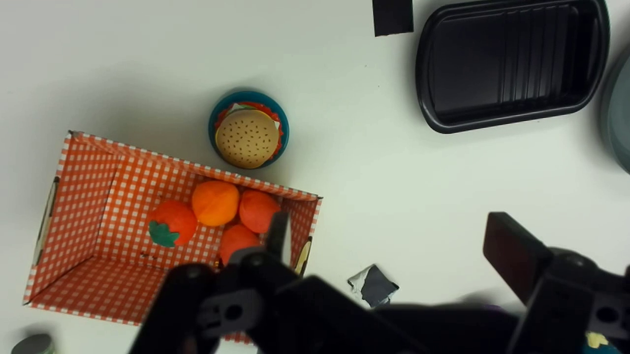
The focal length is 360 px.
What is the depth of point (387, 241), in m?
0.549
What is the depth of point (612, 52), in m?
0.501
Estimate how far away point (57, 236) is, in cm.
36.9
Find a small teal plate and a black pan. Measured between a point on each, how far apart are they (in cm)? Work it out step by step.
Small teal plate: pixel (224, 102), depth ≈ 43.8 cm
Black pan: pixel (468, 69), depth ≈ 47.5 cm
Gap in the image plane ≈ 31.5 cm
Depth gap = 47.5 - 43.8 = 3.7 cm
Straight-line distance = √(gap in the image plane² + depth gap²) = √(31.5² + 3.7²) = 31.7 cm
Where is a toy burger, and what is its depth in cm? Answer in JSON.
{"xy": [247, 138], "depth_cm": 39.4}
